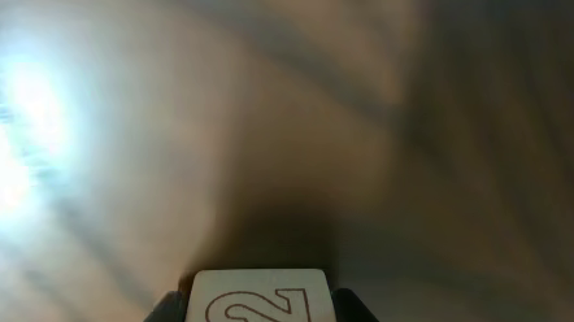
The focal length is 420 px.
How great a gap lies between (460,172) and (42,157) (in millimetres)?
91

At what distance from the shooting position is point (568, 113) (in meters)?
0.096

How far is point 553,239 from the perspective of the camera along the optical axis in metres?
0.106

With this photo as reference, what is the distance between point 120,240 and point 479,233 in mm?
84

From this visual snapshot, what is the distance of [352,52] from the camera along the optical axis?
0.085 metres

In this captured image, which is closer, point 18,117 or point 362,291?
point 18,117

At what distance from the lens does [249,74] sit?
0.277 ft

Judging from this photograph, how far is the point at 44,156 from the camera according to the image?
8.4 cm

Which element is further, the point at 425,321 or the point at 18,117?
the point at 425,321

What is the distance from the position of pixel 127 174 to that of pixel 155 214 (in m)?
0.011

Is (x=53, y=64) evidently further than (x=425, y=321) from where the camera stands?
No

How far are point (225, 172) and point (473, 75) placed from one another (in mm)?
55

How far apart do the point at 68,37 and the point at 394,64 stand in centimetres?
6.4

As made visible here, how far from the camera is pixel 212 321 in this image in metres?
0.079

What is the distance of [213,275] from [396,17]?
66 millimetres

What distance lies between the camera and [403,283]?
105mm

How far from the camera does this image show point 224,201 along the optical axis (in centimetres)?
9.2

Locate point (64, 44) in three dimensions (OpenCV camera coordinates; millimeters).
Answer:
(-43, -22, 78)

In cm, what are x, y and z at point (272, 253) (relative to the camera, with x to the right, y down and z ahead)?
(-0.4, 2.2, 9.8)

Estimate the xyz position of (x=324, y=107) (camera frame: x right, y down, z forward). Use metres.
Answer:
(0.007, -0.011, 0.088)

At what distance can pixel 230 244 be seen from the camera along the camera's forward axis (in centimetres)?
9.6
